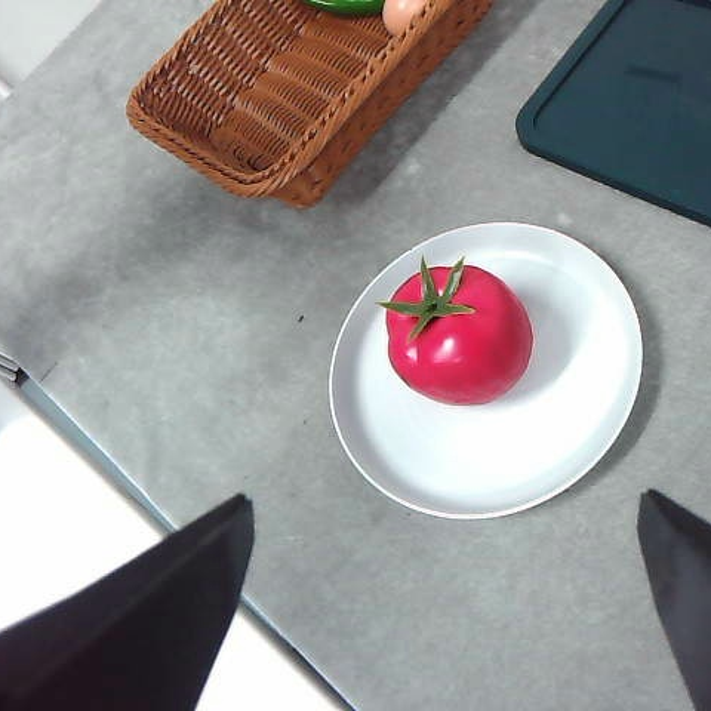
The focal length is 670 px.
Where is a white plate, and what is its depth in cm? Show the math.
Position in the image: (553, 430)
Edge pixels: (331, 371), (642, 371)
Apparent size = 642 - 331 = 311 px
Real size ≈ 18.6 cm
Depth = focal length · real size / apparent size = 670 · 18.6 / 311 = 40.1 cm
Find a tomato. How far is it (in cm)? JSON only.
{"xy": [458, 335], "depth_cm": 34.2}
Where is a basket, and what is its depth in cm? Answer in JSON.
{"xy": [292, 91], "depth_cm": 55.4}
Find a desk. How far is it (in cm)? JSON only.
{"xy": [154, 295], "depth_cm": 51.3}
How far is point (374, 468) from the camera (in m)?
0.384
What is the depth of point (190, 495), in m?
0.429
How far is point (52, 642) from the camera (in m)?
0.075
